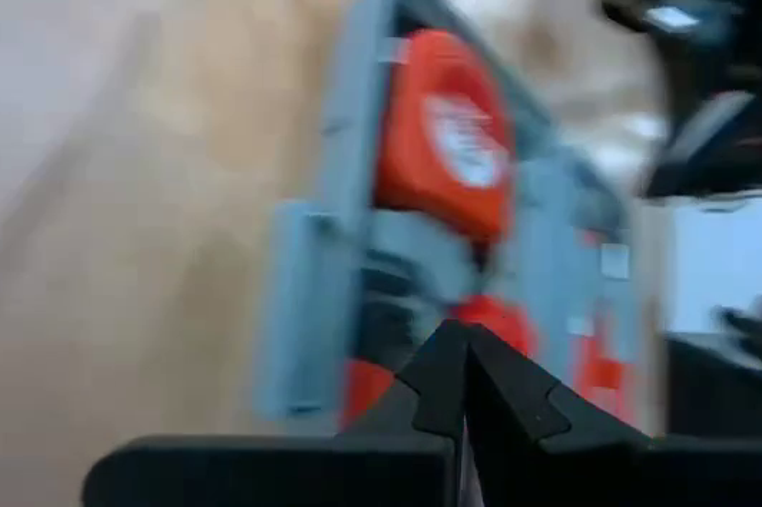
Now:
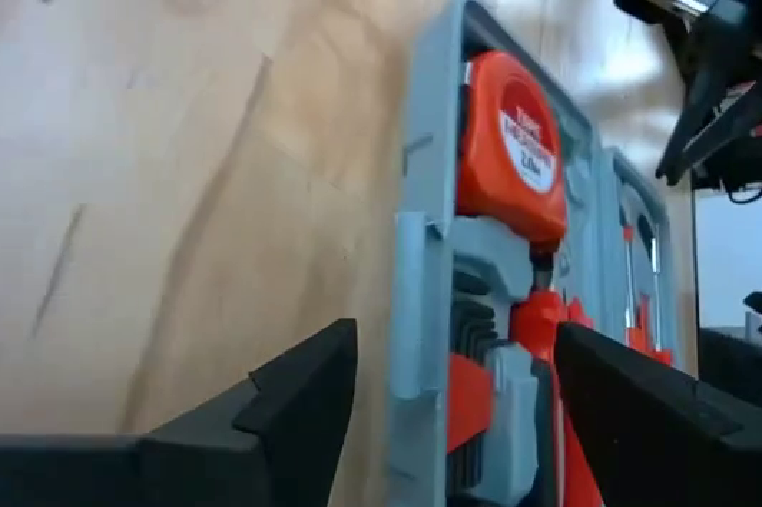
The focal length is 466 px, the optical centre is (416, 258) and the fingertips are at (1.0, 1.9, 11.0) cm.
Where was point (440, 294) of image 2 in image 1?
[331, 295]
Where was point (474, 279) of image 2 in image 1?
[397, 280]
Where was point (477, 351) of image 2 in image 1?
[388, 360]
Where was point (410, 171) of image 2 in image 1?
[324, 155]
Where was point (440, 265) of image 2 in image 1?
[330, 263]
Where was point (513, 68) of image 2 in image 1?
[457, 49]
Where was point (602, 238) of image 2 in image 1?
[556, 241]
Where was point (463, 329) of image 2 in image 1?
[369, 337]
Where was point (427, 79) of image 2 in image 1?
[351, 53]
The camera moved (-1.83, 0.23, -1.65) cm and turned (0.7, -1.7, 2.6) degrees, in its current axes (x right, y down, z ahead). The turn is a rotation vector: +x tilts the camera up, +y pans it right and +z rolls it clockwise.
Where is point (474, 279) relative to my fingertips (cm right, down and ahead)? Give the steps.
Match in image 1: (397, 280)
Lens distortion: small
With the camera's turn undone = (397, 280) rotated by (-0.7, 1.7, -2.6) degrees = (412, 286)
Shift in x = 412 - 474 = -62 px
Pixels from centre = 412 - 416 = -4 px
Depth = (focal length * move right - pixels from centre * move ahead) / shift = (466 * (-1.83) - (-4) * (-1.65)) / (-62) = (-852.78 - 6.6) / (-62) = -859.38 / (-62) = 13.9 cm
Right of the camera = (x - centre x) * depth / focal length = (474 - 416) * 13.9 / 466 = 1.7 cm
Down from the camera = (y - centre y) * depth / focal length = (279 - 258) * 13.9 / 466 = 0.6 cm
Offset = (right, down, depth) - fingertips = (1.7, 0.6, 13.9) - (1.0, 1.9, 11.0) = (0.7, -1.3, 2.9) cm
Would the fingertips close on that exact spot? no
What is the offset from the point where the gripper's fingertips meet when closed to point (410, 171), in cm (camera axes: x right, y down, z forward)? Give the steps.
Match in image 1: (324, 155)
Lens distortion: small
With the camera's turn undone = (324, 155) rotated by (-0.7, 1.7, -2.6) degrees = (334, 165)
Shift in x = 334 - 410 = -76 px
Pixels from centre = 334 - 416 = -82 px
Depth = (focal length * move right - pixels from centre * move ahead) / shift = (466 * (-1.83) - (-82) * (-1.65)) / (-76) = (-852.78 - 135.3) / (-76) = -988.08 / (-76) = 13.0 cm
Right of the camera = (x - centre x) * depth / focal length = (410 - 416) * 13.0 / 466 = -0.2 cm
Down from the camera = (y - centre y) * depth / focal length = (171 - 258) * 13.0 / 466 = -2.4 cm
Offset = (right, down, depth) - fingertips = (-0.2, -2.4, 13.0) - (1.0, 1.9, 11.0) = (-1.2, -4.3, 2.0) cm
Would the fingertips close on that exact spot? no
